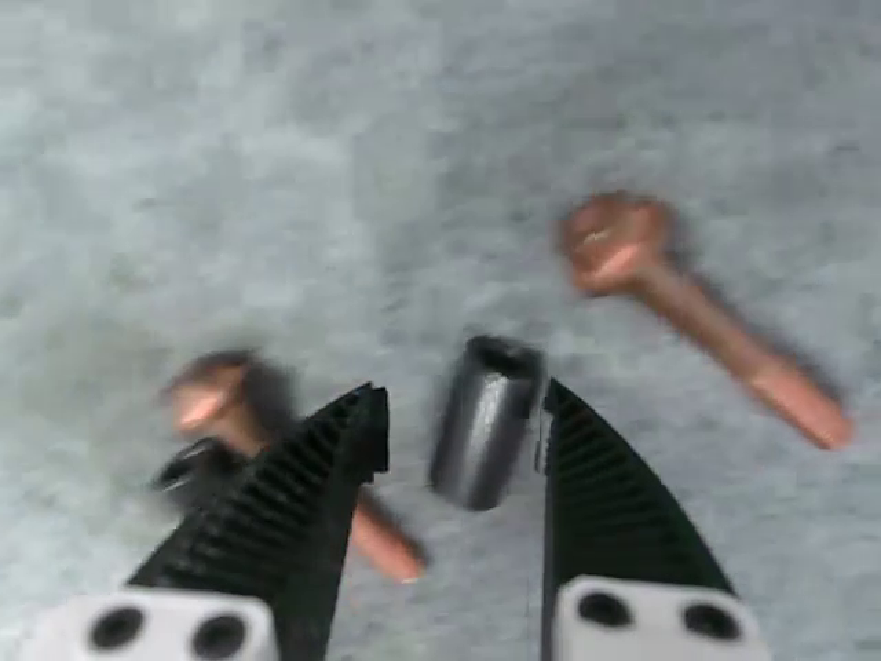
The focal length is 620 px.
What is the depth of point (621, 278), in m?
0.105
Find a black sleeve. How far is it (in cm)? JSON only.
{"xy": [485, 420], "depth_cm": 12.2}
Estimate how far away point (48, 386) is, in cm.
13.5
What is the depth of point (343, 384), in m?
0.133
